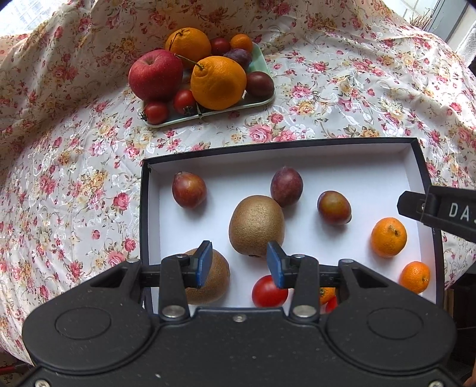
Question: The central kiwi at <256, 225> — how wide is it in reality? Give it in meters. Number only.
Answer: 0.052

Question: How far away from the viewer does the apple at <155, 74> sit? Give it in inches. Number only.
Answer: 9.2

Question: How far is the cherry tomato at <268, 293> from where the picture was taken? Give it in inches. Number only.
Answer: 7.6

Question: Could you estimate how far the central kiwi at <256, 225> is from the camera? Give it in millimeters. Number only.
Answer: 194

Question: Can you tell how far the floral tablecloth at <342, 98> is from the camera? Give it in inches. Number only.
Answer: 11.0

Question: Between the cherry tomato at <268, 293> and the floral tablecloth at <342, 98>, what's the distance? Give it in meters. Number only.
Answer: 0.277

